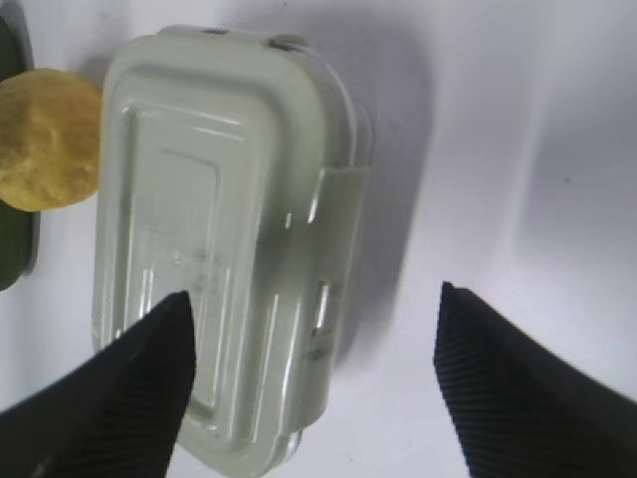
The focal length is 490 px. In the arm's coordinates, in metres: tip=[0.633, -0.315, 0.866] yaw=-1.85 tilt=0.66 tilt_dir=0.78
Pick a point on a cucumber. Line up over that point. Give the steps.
Cucumber: pixel (16, 223)
Going straight down, the gripper lands at: (425, 266)
Gap right in the picture ≈ -0.273 m
Gap up in the picture ≈ 0.000 m
Picture right, in the arm's axes = (cos(yaw), sin(yaw)) = (cos(-1.85), sin(-1.85)) = (-0.276, -0.961)
Picture up, in the arm's axes = (-sin(yaw), cos(yaw)) = (0.961, -0.276)
Move = gap right * picture right + gap up * picture up = -0.273 * (-0.276, -0.961) + 0.000 * (0.961, -0.276) = (0.075, 0.262) m
Goal = tip + move = (0.633, -0.315) + (0.075, 0.262) = (0.708, -0.053) m
Length of the move = sqrt(0.075^2 + 0.262^2) = 0.273 m
Already lined up (within 0.02 m)? 0.273 >= 0.02, so no
